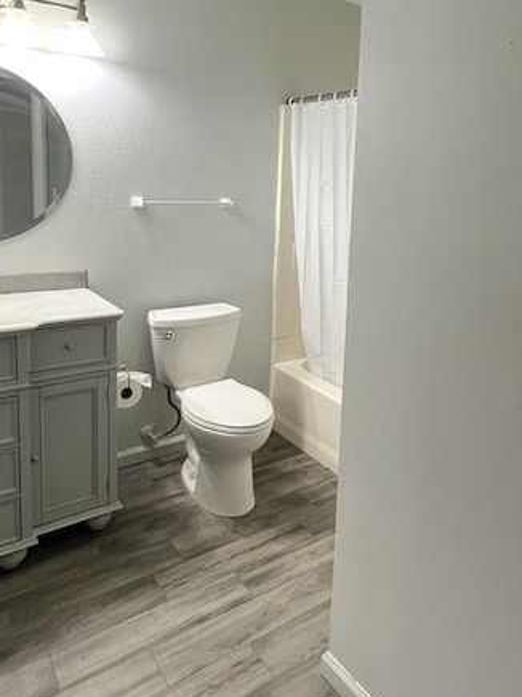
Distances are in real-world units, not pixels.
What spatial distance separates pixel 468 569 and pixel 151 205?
6.71 feet

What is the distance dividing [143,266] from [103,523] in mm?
1084

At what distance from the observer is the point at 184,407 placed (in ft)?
8.02

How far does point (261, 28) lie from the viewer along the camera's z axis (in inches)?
103

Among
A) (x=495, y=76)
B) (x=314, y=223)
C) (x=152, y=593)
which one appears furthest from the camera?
(x=314, y=223)

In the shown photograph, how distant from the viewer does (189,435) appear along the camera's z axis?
8.14 ft

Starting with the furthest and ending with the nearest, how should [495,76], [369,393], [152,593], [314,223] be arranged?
1. [314,223]
2. [152,593]
3. [369,393]
4. [495,76]

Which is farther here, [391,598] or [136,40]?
[136,40]

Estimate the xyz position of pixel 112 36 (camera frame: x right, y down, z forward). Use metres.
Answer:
(-0.64, -1.38, 2.31)

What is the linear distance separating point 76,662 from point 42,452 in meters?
0.65

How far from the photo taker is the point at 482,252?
105 centimetres

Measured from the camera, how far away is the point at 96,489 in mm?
2325

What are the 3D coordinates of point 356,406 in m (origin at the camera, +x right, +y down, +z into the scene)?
(0.26, 0.14, 1.49)

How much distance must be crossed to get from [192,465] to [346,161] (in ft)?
5.04

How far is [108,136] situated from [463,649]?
226 centimetres

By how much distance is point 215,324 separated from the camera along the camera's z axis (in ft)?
8.79

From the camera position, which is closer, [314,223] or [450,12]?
[450,12]

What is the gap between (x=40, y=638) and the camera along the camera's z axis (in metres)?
1.98

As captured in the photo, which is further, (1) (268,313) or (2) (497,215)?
(1) (268,313)

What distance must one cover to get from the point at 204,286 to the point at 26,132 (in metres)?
1.05

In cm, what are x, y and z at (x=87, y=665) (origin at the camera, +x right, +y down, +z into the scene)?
(-47, 87, 188)

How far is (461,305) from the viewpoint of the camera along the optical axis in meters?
1.12

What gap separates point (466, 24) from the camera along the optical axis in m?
0.98
